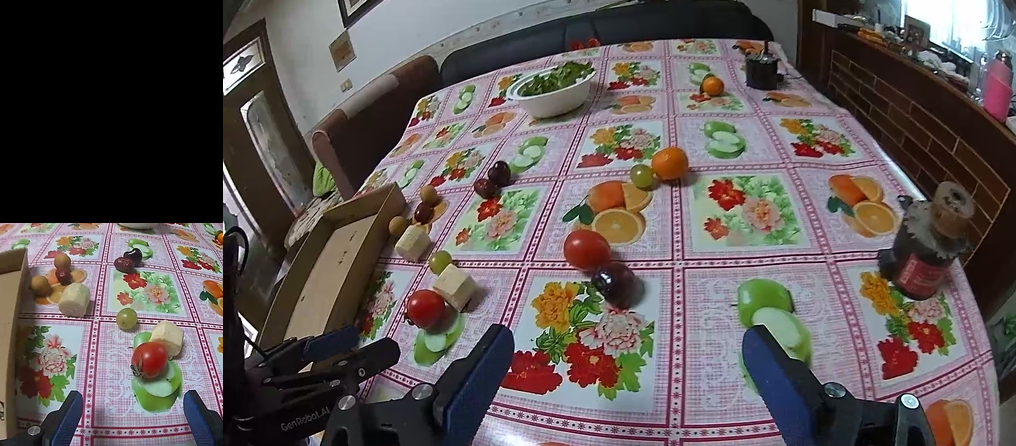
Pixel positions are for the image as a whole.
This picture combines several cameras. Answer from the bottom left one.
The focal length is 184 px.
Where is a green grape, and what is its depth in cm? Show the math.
Location: (126, 318)
Endpoints: (126, 307), (126, 331)
Size in the image = 331 − 307 = 24 px
Actual size ≈ 2.5 cm
Distance = focal length × actual size ÷ size in the image = 184 × 2.5 ÷ 24 = 19.2 cm
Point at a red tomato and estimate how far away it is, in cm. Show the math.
Location: (149, 359)
Endpoints: (131, 359), (168, 359)
Size in the image = 168 − 131 = 37 px
Actual size ≈ 3.2 cm
Distance = focal length × actual size ÷ size in the image = 184 × 3.2 ÷ 37 = 15.9 cm
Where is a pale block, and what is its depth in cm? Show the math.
Location: (166, 339)
Endpoints: (155, 325), (180, 349)
Size in the image = √((180 − 155)² + (349 − 325)²) = 35 px
Actual size ≈ 3.3 cm
Distance = focal length × actual size ÷ size in the image = 184 × 3.3 ÷ 35 = 17.3 cm
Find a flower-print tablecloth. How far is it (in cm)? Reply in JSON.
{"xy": [94, 418], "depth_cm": 14.0}
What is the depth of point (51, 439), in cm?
6.7
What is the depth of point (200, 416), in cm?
8.7
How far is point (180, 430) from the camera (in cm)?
14.0
